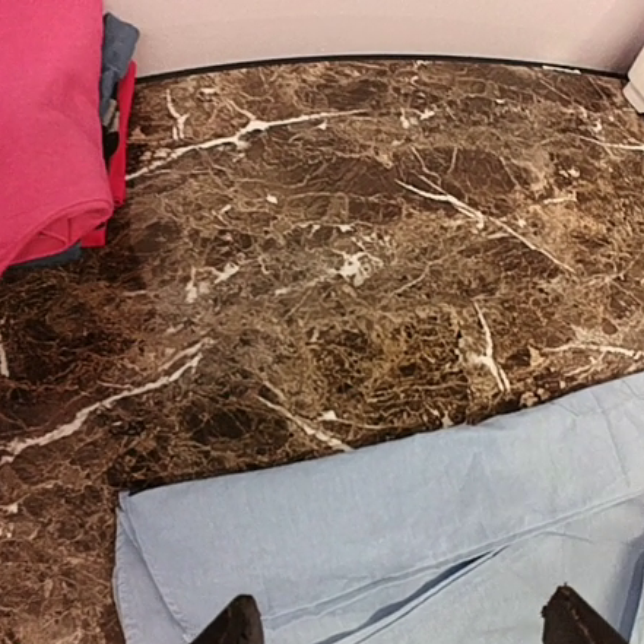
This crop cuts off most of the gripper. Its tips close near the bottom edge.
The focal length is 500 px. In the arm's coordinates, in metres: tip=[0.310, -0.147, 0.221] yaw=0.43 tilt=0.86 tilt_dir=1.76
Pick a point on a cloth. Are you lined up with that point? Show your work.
Cloth: pixel (400, 562)
Spot straight below the gripper: (313, 576)
Error right in the picture ≈ 0.053 m
Error up in the picture ≈ 0.009 m
Picture right, in the arm's axes = (cos(yaw), sin(yaw)) = (cos(0.43), sin(0.43)) = (0.909, 0.417)
Picture up, in the arm's axes = (-sin(yaw), cos(yaw)) = (-0.417, 0.909)
Move = error right × picture right + error up × picture up = 0.053 × (0.909, 0.417) + 0.009 × (-0.417, 0.909) = (0.044, 0.030) m
Target = tip + move = (0.310, -0.147) + (0.044, 0.030) = (0.354, -0.117) m
Length of the move = √(0.044² + 0.030²) = 0.053 m
Lined up (within 0.02 m)? 0.053 ≥ 0.02, so no
